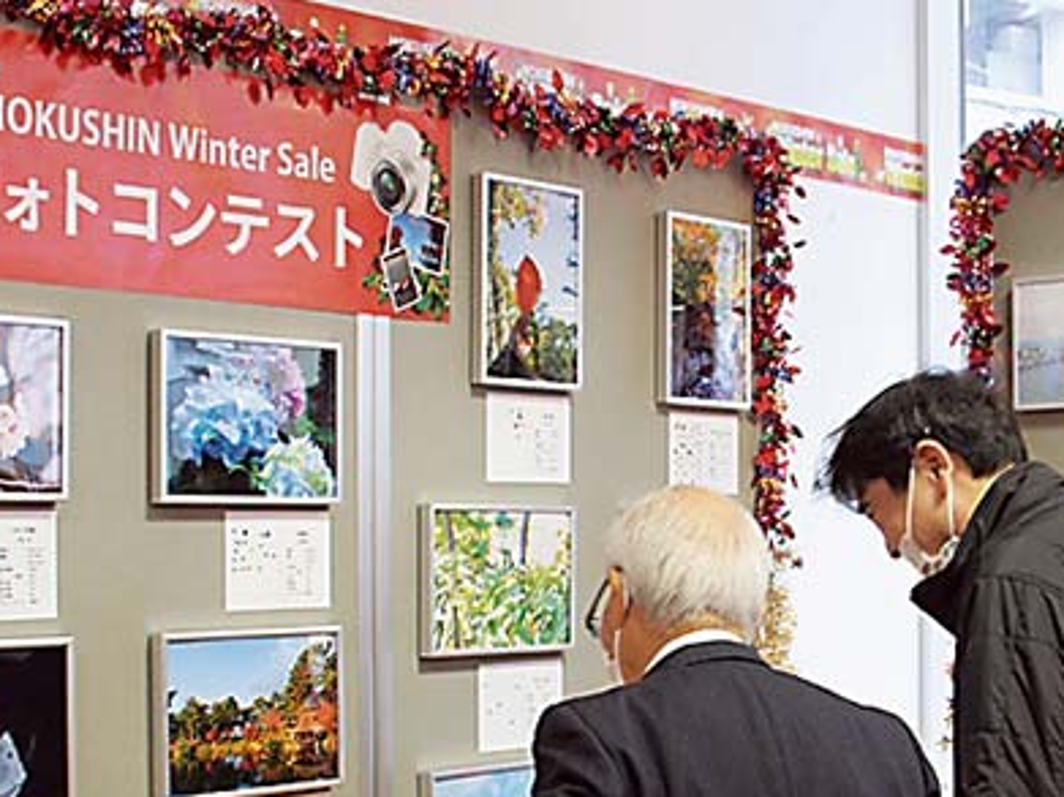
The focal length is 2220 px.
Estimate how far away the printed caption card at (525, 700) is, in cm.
345.9
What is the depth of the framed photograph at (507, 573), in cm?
339.8
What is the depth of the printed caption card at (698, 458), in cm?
372.1
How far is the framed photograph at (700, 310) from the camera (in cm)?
369.5
